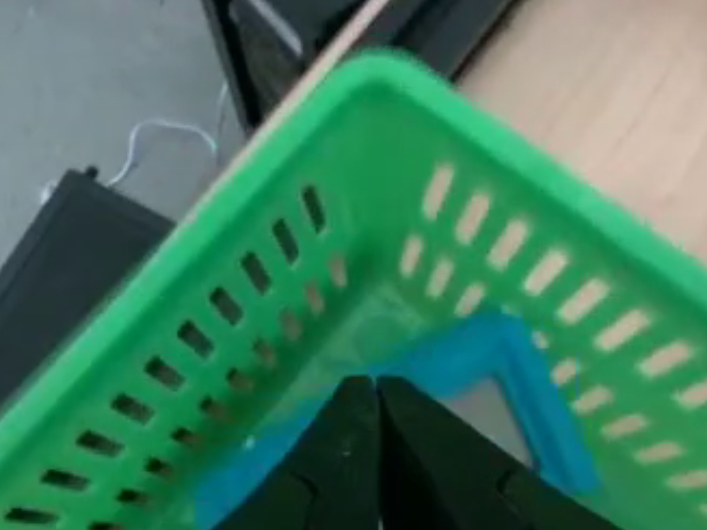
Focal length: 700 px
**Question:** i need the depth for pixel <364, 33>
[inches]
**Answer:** Looks like 5.2 in.

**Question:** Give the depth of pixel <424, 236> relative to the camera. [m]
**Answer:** It's 0.116 m away.

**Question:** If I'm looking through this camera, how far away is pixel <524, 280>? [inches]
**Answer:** Around 4.3 in.

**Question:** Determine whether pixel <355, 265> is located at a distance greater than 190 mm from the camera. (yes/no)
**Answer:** no

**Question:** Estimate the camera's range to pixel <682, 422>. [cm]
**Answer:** Pixel <682, 422> sits about 11.4 cm away.

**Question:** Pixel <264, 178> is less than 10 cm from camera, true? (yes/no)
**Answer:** yes

